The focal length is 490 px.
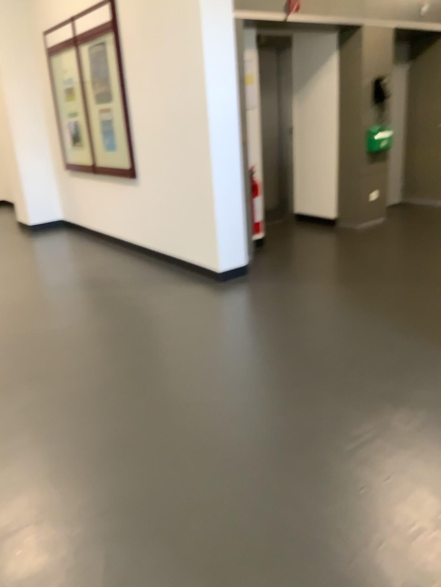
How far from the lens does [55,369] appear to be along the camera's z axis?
2.95 m

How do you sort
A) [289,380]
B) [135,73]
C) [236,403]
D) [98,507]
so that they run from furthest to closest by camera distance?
[135,73] → [289,380] → [236,403] → [98,507]

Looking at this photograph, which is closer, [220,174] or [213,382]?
[213,382]

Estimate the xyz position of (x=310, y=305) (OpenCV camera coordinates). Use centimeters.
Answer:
(67, 13, 368)

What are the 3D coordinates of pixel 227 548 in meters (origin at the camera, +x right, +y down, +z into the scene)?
(0.03, 0.87, 1.65)

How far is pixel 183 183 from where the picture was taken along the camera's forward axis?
167 inches

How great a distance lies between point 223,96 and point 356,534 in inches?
126

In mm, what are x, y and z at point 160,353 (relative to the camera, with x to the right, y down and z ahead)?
(-364, 410, 3068)

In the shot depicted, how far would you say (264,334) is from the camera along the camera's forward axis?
323 cm

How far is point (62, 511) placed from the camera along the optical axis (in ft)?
6.10

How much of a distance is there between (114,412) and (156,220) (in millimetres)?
2662

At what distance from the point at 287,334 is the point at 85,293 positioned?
6.11ft

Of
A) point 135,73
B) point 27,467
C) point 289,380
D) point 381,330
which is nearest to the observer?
point 27,467

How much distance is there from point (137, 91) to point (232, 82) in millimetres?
1061

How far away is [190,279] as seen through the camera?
436 cm

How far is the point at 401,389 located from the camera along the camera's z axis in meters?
2.51

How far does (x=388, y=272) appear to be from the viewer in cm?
429

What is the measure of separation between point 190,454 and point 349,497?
2.22 feet

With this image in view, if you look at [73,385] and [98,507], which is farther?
[73,385]

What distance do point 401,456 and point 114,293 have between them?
8.98ft

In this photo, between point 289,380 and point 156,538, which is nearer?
point 156,538

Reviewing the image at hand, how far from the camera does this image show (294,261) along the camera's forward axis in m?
4.74

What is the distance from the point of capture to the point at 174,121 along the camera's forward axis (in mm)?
4129
